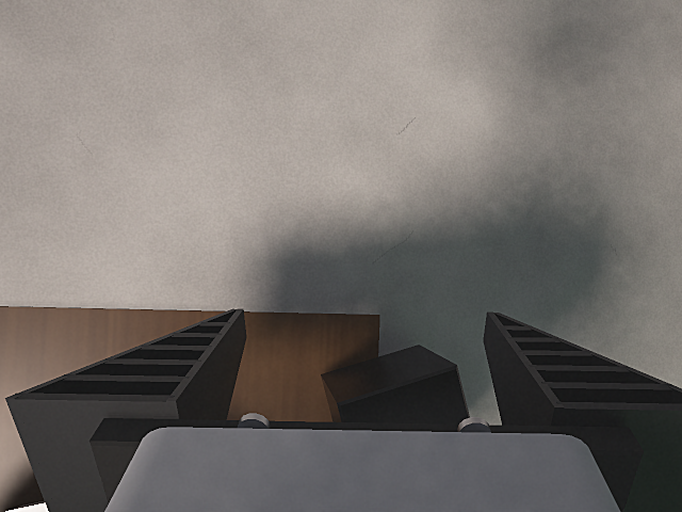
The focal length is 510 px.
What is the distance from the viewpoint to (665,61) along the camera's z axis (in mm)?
189

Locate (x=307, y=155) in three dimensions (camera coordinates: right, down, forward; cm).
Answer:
(-1.1, -3.3, 16.7)

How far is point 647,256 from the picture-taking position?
0.188 m

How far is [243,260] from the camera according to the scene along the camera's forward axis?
163mm

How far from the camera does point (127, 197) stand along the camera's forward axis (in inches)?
6.20

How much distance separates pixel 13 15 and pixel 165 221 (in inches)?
2.89

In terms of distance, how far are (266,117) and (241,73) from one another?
16mm

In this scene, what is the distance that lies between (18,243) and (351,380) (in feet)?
0.346

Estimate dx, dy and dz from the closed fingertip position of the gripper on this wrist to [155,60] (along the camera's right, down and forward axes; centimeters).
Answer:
(-6.3, -7.8, 2.7)

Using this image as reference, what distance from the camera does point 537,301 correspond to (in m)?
0.180

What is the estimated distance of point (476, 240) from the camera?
0.176m

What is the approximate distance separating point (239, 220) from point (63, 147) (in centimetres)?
5.5

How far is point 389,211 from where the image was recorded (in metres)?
0.171

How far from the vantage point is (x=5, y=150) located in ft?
0.499

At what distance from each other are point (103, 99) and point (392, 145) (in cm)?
9.1

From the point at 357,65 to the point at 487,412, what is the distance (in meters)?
0.126

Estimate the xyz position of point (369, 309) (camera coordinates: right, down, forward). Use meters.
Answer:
(0.010, 0.018, 0.170)

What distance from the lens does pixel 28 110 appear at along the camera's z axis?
0.502ft

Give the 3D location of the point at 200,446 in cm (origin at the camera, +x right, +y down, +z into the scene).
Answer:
(-1.9, 2.6, 7.0)
